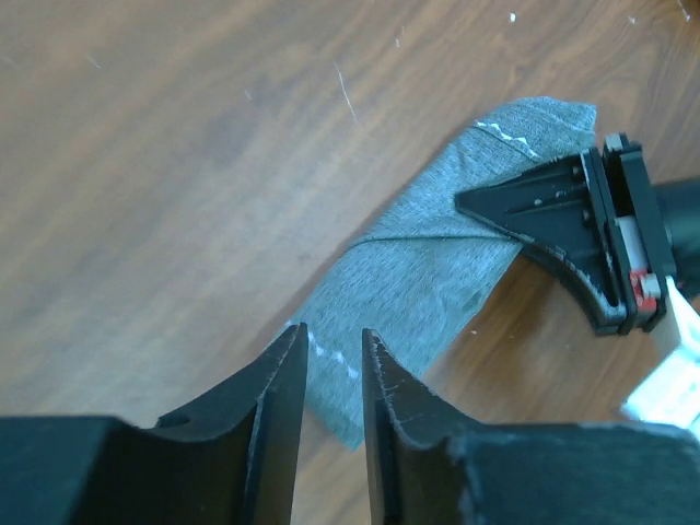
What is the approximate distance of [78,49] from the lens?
262 mm

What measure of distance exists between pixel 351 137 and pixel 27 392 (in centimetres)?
25.0

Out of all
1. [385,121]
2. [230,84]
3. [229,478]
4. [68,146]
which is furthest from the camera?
[385,121]

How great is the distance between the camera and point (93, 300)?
24.9 centimetres

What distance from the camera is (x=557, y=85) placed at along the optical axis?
34.5cm

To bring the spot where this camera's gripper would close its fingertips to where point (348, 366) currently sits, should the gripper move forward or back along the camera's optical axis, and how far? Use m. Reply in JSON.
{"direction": "forward", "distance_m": 0.107}

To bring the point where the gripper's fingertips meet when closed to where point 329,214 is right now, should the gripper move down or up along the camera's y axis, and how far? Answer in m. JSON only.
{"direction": "up", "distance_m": 0.059}

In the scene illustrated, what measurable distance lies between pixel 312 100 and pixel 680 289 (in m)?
0.25

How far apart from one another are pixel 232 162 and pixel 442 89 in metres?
0.17

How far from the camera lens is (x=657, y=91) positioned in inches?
14.58

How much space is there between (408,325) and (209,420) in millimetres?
199

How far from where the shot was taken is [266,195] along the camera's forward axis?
28.0 cm

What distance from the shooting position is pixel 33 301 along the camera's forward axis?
24.2 cm

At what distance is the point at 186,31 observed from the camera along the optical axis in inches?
10.98

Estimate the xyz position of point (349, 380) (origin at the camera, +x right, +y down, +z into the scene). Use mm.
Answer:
(-5, 68, 254)

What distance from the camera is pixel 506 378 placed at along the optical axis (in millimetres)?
307

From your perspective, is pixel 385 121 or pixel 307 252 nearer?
pixel 307 252

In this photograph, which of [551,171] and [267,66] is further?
[267,66]

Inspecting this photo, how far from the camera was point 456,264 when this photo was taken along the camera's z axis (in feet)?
0.88

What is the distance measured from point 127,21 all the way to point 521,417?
0.38 metres

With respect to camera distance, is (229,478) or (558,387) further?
(558,387)

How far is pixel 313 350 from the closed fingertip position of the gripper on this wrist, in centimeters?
11.2

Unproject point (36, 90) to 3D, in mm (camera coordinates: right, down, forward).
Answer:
(-193, -106, 254)

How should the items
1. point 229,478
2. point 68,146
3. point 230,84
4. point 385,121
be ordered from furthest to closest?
point 385,121 > point 230,84 > point 68,146 > point 229,478

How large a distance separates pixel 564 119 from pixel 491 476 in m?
0.30

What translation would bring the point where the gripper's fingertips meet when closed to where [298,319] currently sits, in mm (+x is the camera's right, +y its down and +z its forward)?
(-28, 9, 114)

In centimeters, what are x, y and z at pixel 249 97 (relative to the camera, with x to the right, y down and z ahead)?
(-7.2, -11.3, 28.4)
